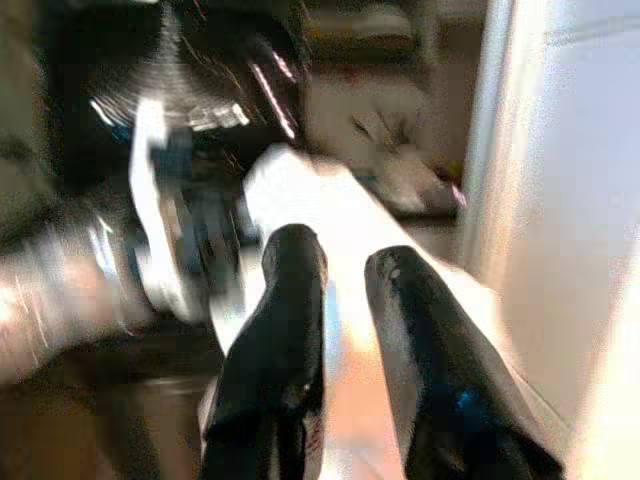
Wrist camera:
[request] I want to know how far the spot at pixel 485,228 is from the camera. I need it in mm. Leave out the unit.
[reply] 369
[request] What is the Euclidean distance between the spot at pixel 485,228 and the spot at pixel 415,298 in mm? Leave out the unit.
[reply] 326
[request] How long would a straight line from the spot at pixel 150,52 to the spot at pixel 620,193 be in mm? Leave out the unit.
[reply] 675
